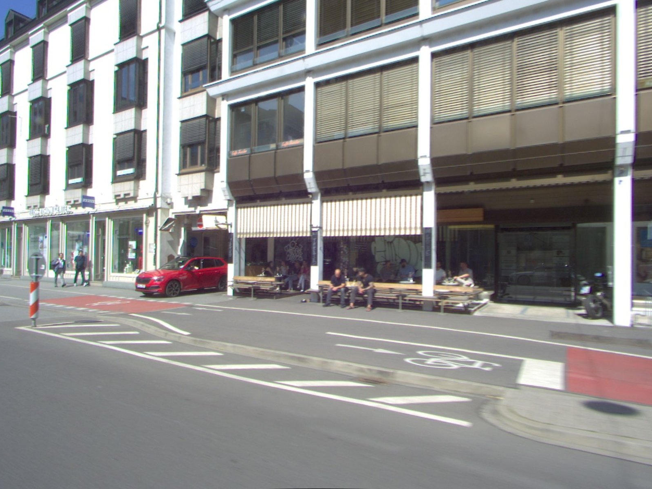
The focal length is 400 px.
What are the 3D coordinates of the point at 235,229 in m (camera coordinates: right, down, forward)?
(-3.65, -0.57, 16.03)

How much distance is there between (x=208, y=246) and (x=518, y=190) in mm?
14373

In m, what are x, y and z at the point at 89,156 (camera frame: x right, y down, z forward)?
(-14.04, -5.02, 23.51)

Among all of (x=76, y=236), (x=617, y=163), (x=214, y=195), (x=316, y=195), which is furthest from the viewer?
(x=76, y=236)

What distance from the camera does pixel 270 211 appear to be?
1525 cm

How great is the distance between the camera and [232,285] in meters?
15.6

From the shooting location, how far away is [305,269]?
56.2 feet

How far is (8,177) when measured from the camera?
25.6 m

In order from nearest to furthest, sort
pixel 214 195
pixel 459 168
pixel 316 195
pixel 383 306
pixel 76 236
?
pixel 459 168 → pixel 383 306 → pixel 316 195 → pixel 214 195 → pixel 76 236

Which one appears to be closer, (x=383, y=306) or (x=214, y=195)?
(x=383, y=306)

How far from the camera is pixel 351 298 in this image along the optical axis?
12245mm

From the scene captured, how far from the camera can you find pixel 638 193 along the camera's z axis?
38.4 ft

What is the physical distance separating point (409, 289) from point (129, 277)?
13.4 metres

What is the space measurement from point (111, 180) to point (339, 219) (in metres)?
13.1

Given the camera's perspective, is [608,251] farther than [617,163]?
Yes

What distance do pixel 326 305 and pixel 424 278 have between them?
10.3 feet

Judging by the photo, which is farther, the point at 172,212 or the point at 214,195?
the point at 172,212

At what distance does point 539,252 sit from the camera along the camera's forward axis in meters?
17.7

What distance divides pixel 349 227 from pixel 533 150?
5.79 m

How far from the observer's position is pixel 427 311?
11.8m

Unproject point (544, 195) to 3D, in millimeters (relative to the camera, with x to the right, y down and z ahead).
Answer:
(6904, -1472, 12833)

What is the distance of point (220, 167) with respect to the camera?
17.1 m

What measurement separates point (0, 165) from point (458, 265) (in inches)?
1194
